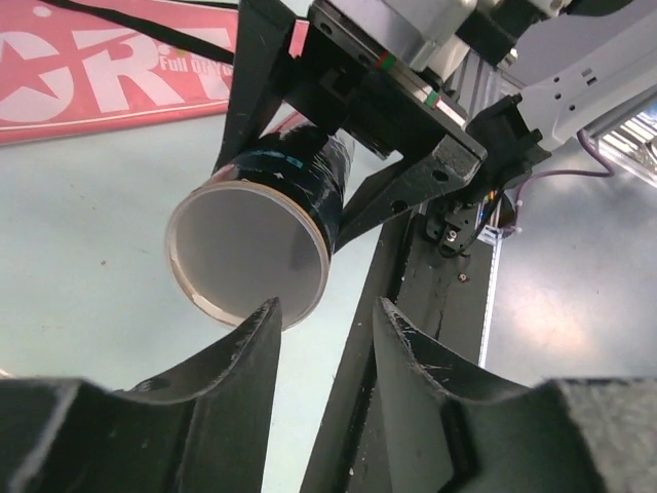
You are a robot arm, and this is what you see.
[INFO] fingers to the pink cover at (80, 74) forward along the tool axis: 0.32 m.
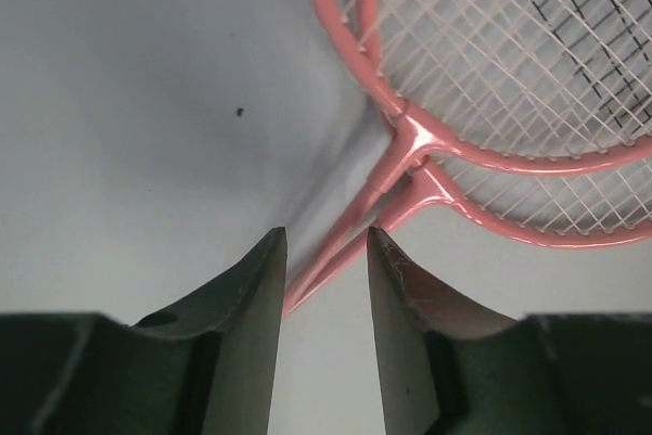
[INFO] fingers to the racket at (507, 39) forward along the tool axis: 0.05 m.
